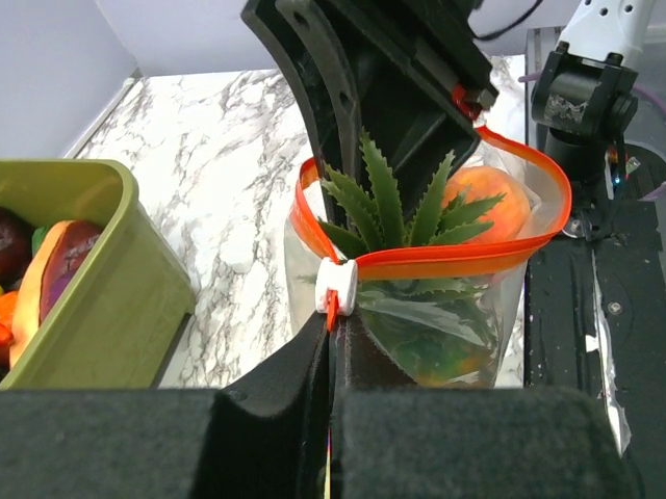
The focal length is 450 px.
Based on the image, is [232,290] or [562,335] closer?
[562,335]

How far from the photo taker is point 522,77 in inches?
24.62

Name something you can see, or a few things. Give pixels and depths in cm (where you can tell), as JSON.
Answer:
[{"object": "zip-top bag", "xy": [495, 313]}, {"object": "round orange fruit", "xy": [508, 215]}, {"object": "zipper", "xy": [455, 255], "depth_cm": 14.7}, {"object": "leafy-topped orange fruit", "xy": [392, 208], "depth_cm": 18.3}]

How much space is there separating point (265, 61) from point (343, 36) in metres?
0.743

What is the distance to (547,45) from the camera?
0.662 m

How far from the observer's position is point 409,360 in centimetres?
16.9

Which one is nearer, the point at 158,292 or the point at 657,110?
the point at 158,292

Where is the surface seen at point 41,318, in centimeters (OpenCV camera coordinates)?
(-27.0, 6.4, 42.9)

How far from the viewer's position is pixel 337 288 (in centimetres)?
12.0

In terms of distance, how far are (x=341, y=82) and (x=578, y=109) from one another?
32.6 centimetres

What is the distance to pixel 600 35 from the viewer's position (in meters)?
0.379

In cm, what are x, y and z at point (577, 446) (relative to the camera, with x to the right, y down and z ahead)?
(1.7, 1.4, 3.0)

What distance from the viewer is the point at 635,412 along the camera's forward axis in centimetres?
34.5

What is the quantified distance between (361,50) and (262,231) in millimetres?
414

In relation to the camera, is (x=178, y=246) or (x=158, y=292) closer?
(x=158, y=292)

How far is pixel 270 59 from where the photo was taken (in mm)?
837

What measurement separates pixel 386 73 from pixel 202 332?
0.392 metres

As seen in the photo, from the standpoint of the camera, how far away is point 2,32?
694 mm
